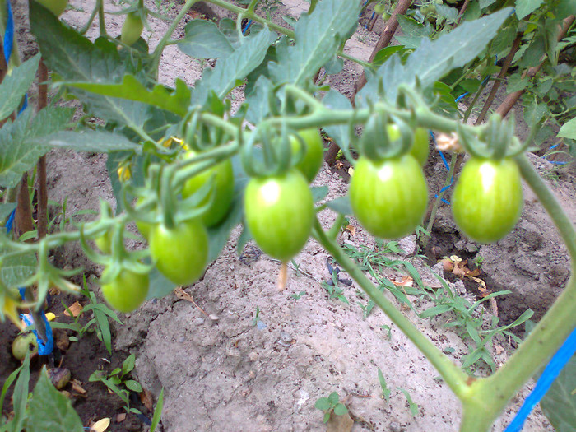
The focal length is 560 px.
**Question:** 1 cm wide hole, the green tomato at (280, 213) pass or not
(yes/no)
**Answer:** no

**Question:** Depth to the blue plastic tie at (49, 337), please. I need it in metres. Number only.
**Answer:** 0.446

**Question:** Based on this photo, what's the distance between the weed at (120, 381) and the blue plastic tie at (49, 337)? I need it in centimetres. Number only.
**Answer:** 7.1

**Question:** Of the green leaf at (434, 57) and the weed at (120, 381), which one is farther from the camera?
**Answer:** weed

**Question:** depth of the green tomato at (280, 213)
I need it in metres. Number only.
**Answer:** 0.210

